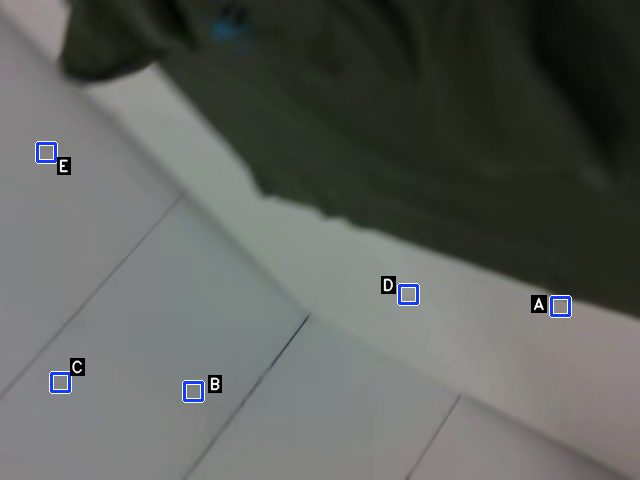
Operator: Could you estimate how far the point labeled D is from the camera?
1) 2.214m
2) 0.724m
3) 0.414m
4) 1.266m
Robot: 2
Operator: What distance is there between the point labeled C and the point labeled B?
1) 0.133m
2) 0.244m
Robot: 2
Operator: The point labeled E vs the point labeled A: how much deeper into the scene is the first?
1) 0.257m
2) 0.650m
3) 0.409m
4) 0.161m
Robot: 3
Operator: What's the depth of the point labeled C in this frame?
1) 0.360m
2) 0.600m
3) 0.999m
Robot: 3
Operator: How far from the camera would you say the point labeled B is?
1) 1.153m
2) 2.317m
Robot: 1
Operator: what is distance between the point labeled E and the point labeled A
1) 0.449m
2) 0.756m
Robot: 2
